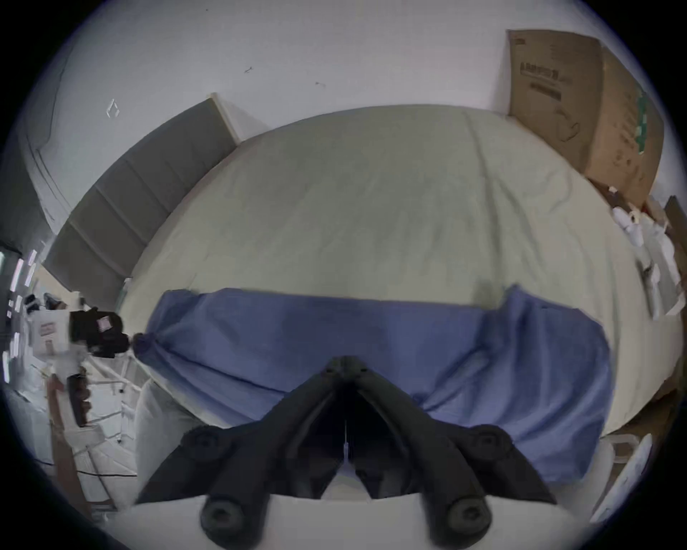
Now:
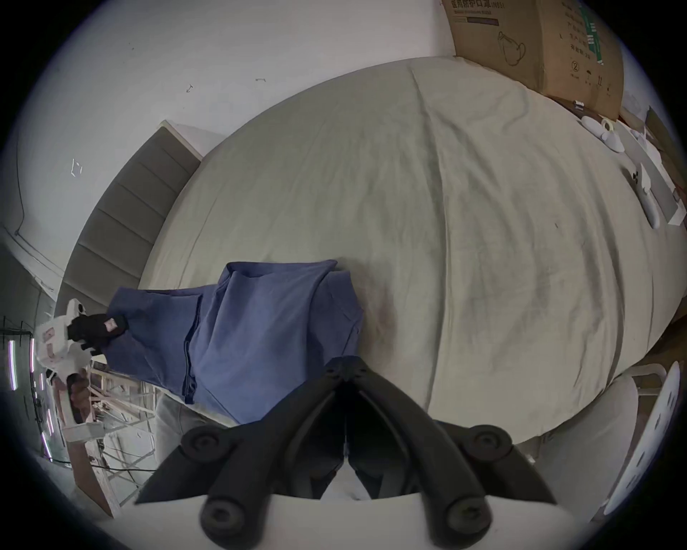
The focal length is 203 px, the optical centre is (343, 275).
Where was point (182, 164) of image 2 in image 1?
[219, 143]
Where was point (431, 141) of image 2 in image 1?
[492, 208]
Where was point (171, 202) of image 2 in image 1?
[198, 178]
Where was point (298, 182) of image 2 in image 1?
[358, 208]
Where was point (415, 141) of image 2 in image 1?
[478, 204]
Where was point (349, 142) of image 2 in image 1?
[414, 183]
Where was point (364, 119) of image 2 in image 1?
[428, 162]
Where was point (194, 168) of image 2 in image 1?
[230, 150]
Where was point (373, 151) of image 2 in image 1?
[439, 201]
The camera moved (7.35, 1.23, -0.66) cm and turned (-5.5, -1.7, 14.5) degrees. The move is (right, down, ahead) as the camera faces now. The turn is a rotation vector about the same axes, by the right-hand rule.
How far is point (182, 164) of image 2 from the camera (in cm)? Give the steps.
Same point in image 1: (219, 143)
Lens distortion: too large to triangulate
Depth ≈ 77.5 cm
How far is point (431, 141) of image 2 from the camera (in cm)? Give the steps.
Same point in image 1: (492, 208)
Lens distortion: too large to triangulate
Depth ≈ 23.1 cm
